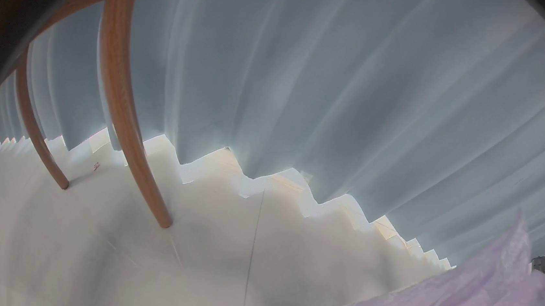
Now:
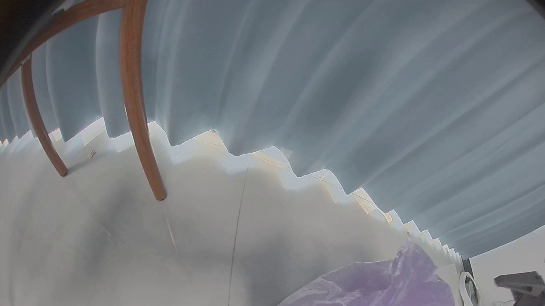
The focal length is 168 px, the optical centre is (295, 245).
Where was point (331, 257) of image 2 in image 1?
[350, 294]
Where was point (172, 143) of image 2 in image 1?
[181, 161]
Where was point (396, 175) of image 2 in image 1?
[422, 203]
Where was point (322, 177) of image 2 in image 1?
[343, 203]
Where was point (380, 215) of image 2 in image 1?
[400, 243]
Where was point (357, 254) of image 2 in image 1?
[378, 289]
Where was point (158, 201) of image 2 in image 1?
[162, 226]
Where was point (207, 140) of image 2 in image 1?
[220, 159]
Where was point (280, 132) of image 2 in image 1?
[301, 153]
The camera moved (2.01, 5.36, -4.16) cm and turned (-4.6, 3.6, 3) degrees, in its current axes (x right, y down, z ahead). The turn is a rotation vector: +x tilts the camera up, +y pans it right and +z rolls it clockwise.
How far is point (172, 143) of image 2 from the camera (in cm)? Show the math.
Same point in image 1: (181, 161)
Lens distortion: too large to triangulate
Estimated depth ≈ 31.2 cm
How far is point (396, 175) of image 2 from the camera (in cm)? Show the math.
Same point in image 1: (422, 203)
Lens distortion: too large to triangulate
Estimated depth ≈ 52.4 cm
